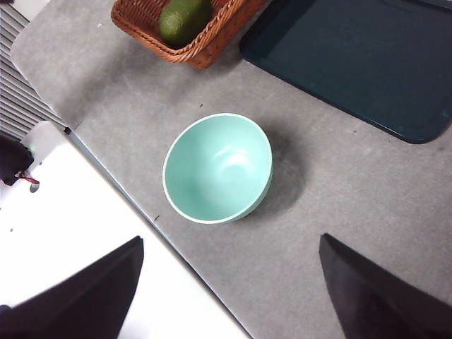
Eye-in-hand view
<question>lateral offset of the teal ceramic bowl at pixel (217, 167) from the gripper fingers? Use a full sentence.</question>
<answer>The off-center distance of the teal ceramic bowl at pixel (217, 167) from the gripper centerline is 0.018 metres left.</answer>
<question>How much distance separates the camera from the teal ceramic bowl at pixel (217, 167)? Use a full sentence.</question>
<answer>From the lens, the teal ceramic bowl at pixel (217, 167) is about 0.380 metres away.</answer>
